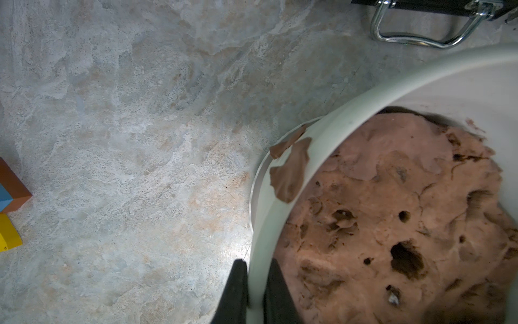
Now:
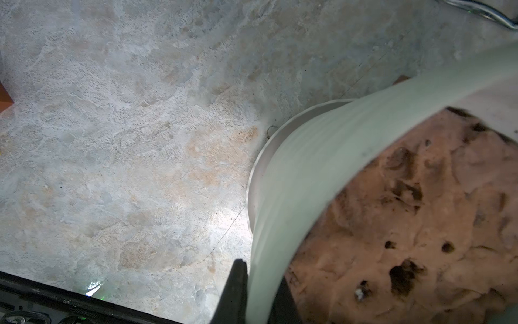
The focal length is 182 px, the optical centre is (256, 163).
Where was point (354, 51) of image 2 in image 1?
[317, 92]
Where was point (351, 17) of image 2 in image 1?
[308, 67]
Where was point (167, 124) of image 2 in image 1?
[168, 185]
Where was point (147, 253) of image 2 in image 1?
[166, 310]
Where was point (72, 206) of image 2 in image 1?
[91, 278]
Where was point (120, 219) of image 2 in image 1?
[136, 282]
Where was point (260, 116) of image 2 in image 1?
[248, 162]
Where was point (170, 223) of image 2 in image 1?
[183, 276]
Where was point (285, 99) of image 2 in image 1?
[268, 143]
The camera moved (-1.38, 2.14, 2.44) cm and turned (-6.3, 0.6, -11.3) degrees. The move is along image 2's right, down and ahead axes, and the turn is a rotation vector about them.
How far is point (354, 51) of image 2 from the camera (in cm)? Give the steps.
Match in image 1: (317, 92)
Lens distortion: small, but non-square pixels can throw off triangulation
Depth: about 19.9 cm
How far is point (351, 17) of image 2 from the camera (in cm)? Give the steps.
Match in image 1: (308, 67)
Lens distortion: small, but non-square pixels can throw off triangulation
Depth: about 19.4 cm
